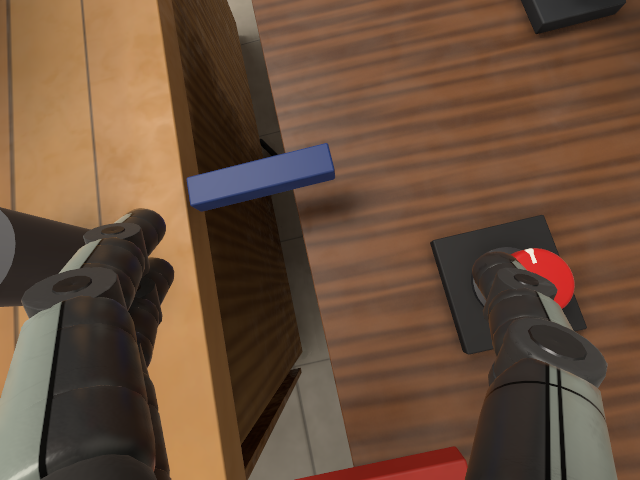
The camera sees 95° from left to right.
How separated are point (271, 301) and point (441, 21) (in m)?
0.619

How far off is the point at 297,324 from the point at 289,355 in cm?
27.2

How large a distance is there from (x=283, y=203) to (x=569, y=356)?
110.1 cm

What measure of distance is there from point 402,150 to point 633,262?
245 millimetres

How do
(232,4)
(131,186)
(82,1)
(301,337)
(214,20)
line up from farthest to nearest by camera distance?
(232,4), (301,337), (214,20), (82,1), (131,186)

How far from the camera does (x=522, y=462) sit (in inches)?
1.89

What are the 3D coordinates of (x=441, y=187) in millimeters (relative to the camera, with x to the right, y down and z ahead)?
(128, -55, 307)

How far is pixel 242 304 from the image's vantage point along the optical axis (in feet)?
1.694

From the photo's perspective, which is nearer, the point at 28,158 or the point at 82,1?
the point at 28,158

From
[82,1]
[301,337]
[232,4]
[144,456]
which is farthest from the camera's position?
[232,4]

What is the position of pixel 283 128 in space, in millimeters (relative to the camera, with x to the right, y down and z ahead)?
(-42, -127, 333)

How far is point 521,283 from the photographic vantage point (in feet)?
0.331

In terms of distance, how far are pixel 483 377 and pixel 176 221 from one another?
1.068 ft

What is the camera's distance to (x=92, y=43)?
0.325m

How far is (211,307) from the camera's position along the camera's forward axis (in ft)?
0.930

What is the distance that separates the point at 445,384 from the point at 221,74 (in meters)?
0.839

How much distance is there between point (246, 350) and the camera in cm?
48.4

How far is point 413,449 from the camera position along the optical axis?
0.267m

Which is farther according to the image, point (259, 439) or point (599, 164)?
point (259, 439)

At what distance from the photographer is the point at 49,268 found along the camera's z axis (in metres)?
0.212

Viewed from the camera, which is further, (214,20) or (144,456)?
(214,20)

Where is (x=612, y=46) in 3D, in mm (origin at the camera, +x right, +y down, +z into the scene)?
(321, -212, 320)

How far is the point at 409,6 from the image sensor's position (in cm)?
34.8
